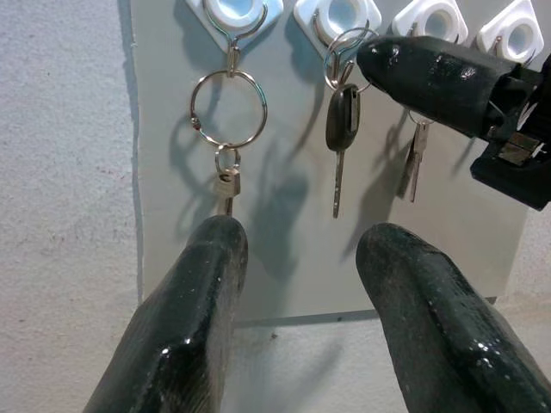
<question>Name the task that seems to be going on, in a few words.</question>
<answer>handling keys hung on hooks</answer>
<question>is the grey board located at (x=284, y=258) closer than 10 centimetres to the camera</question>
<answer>No.</answer>
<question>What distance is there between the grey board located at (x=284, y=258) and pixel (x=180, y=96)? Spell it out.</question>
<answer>Twelve centimetres.</answer>
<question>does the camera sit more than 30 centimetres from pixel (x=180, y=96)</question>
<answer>No.</answer>
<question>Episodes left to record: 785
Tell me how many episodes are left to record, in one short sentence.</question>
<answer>There are 785 episodes left to record.</answer>
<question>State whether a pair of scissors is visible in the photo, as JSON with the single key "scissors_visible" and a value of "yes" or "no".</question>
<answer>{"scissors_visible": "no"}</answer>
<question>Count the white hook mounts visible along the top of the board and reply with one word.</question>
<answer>Four</answer>
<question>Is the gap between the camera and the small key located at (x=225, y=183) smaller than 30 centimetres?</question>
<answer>Yes.</answer>
